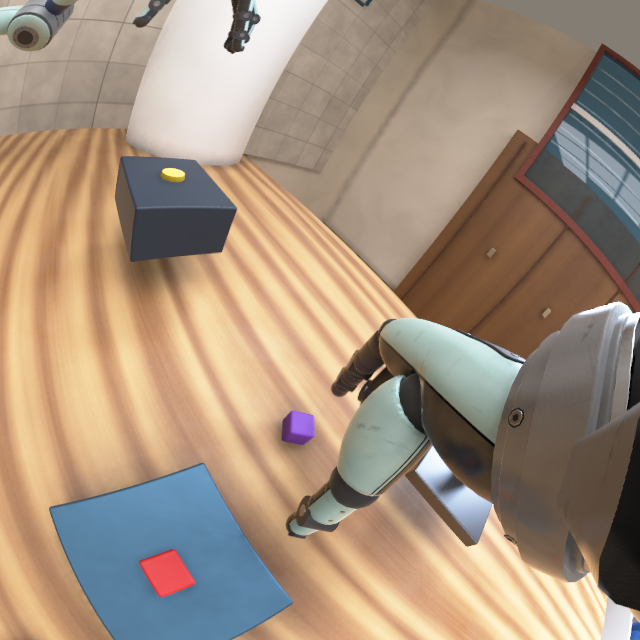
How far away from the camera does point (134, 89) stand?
68.8 centimetres

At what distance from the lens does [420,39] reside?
3.825 ft

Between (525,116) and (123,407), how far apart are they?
2.237 metres

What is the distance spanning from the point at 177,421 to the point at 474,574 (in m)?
0.317

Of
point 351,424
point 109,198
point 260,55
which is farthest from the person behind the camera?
point 260,55

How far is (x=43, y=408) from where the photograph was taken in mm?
115

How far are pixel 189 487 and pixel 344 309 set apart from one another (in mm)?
287

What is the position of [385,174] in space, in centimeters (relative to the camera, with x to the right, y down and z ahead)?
(50.7, -112.5, 190.8)

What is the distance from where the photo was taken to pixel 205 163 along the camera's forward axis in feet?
1.650

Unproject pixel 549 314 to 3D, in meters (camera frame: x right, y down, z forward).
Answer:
(1.373, -0.033, 1.266)

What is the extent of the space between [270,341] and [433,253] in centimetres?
171.4

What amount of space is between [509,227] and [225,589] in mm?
1854

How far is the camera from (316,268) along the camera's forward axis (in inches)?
16.00

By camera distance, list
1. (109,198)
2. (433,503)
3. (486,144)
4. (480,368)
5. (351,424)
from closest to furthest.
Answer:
(480,368), (351,424), (433,503), (109,198), (486,144)

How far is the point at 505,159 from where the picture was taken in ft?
4.023

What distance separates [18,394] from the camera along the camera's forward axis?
10.6 centimetres

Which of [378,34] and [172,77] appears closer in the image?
[172,77]

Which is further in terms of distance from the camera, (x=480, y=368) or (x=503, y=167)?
(x=503, y=167)

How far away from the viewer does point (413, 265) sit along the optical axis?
1944 mm

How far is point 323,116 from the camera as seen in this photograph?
142.8 centimetres

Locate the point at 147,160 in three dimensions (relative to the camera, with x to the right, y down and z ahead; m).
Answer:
(-0.173, -0.160, 0.209)

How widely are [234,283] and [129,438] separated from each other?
0.650ft
